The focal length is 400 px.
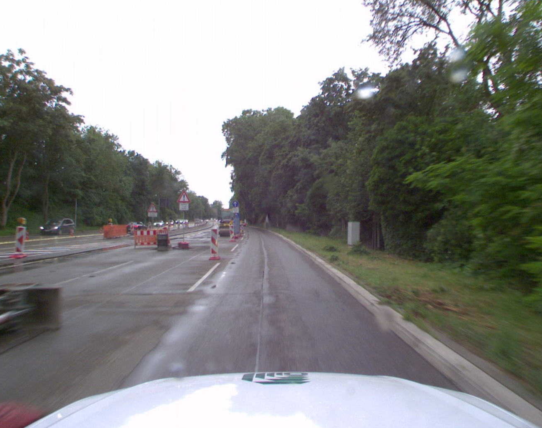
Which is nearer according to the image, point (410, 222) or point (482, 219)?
point (482, 219)

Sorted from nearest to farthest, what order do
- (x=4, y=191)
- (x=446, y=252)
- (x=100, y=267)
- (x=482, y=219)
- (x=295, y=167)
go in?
(x=482, y=219)
(x=446, y=252)
(x=100, y=267)
(x=4, y=191)
(x=295, y=167)

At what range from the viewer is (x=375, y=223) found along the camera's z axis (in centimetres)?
2129

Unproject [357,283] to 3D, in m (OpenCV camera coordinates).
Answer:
(1.90, 1.50, 8.82)

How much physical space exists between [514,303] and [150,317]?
569 centimetres

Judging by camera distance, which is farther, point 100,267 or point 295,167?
point 295,167

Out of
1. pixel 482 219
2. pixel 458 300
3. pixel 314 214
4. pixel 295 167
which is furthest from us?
pixel 295 167

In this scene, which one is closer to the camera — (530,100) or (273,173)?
(530,100)

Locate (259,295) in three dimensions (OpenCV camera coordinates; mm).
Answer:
(-232, 1649, 8249)

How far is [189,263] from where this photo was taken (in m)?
16.1

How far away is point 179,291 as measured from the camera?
875cm

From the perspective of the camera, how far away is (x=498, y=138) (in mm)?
13743

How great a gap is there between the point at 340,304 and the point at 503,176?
3.89 m

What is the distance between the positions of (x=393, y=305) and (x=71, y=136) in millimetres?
38875

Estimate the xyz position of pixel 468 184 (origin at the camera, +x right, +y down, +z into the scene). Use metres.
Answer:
(3.78, -0.56, 7.75)

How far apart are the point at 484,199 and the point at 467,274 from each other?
2.49 meters

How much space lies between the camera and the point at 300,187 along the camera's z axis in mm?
44500

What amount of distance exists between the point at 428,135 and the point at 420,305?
9392 millimetres

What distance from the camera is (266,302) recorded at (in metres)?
7.43

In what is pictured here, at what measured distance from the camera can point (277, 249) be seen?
70.4 feet

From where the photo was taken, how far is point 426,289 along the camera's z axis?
7.74 metres

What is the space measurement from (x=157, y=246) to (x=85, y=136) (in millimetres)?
32043

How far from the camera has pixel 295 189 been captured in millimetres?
44898
